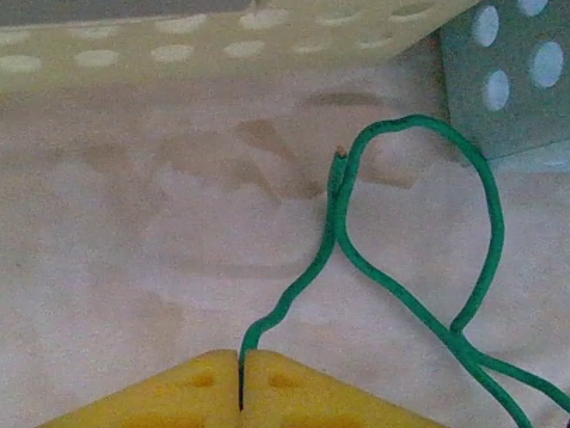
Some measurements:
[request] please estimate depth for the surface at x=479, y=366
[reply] 14.2 cm
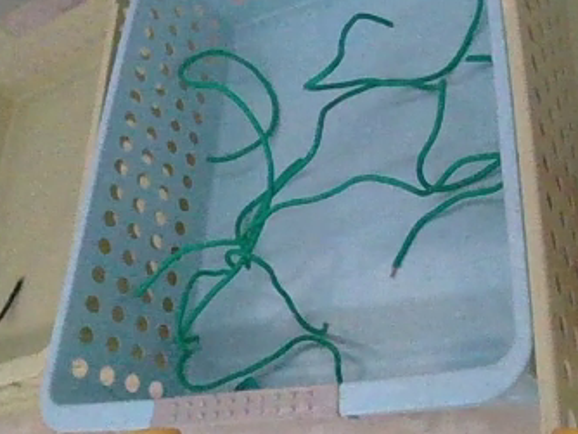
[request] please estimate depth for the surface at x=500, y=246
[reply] 29.9 cm
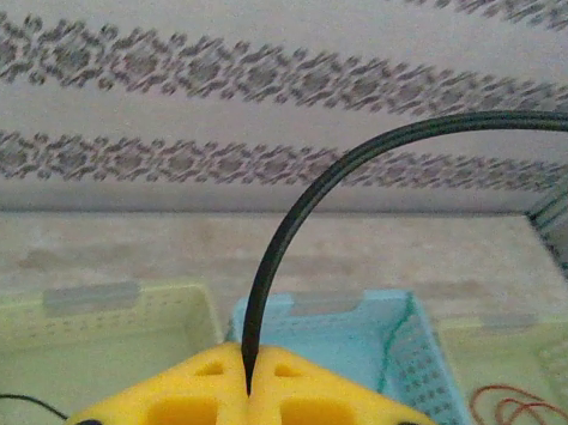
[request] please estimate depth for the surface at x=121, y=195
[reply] 55.8 cm
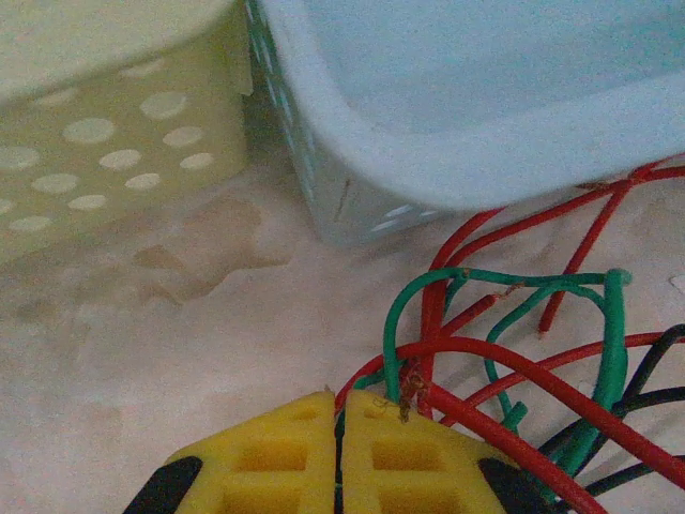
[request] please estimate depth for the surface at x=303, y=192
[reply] 13.1 cm
